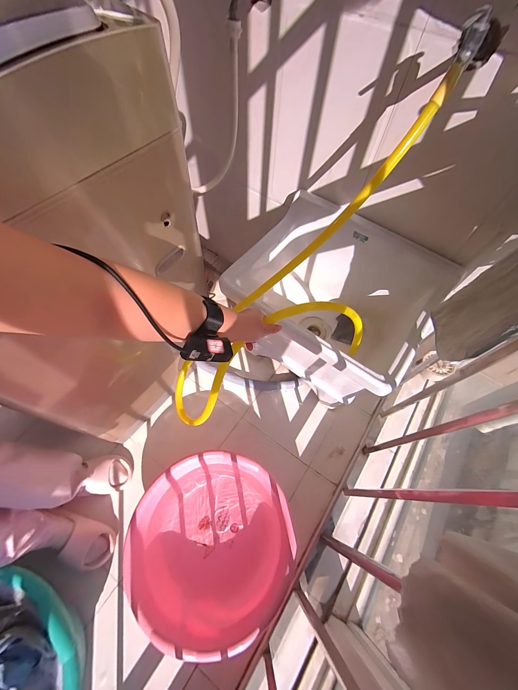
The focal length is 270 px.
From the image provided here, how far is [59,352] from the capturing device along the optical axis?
19.52 inches

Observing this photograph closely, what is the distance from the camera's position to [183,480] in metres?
0.890

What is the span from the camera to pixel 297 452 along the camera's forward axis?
990 mm

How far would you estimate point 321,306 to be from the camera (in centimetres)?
56.2

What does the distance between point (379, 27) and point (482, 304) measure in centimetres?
56.6

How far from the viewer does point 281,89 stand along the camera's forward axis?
27.89 inches

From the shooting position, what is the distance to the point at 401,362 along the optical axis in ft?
2.146

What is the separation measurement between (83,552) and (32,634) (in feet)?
0.597

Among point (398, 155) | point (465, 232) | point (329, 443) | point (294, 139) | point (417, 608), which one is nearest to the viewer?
point (417, 608)

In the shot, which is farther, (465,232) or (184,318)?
(465,232)

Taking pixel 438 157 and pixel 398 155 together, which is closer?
pixel 398 155

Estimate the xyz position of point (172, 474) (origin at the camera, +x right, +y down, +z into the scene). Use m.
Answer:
(-0.253, 0.379, 0.798)

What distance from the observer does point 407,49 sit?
1.708 ft

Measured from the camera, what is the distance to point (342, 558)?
2.422ft

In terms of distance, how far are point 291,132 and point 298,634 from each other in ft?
4.416

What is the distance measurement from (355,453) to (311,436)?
0.534 feet

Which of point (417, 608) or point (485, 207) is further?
point (485, 207)

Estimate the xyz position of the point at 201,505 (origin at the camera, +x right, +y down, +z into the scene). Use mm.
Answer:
(-186, 519, 878)

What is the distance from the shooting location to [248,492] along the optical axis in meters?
0.887

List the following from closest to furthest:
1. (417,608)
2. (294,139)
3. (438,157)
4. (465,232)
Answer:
(417,608) → (438,157) → (465,232) → (294,139)

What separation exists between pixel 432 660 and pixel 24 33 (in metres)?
0.657

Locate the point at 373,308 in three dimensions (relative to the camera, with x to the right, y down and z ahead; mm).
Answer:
(394, -125, 934)

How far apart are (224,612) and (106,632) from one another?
0.346 meters
